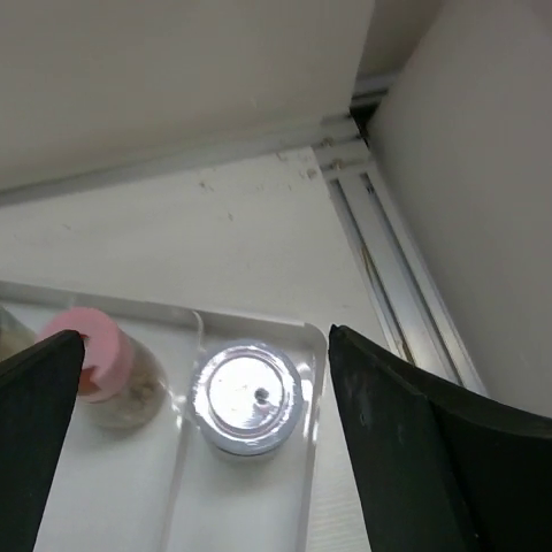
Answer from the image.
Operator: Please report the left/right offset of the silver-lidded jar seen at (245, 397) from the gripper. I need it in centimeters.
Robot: 1.8 centimeters right
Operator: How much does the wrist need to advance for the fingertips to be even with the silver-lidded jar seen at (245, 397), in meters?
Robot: 0.024 meters
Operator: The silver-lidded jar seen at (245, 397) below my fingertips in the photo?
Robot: yes
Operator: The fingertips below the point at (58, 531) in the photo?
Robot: no
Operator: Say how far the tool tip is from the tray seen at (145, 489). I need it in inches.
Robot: 8.1 inches
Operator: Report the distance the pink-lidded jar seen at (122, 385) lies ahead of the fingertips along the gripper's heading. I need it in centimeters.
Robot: 3.8 centimeters
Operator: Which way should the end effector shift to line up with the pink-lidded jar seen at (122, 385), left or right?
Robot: left
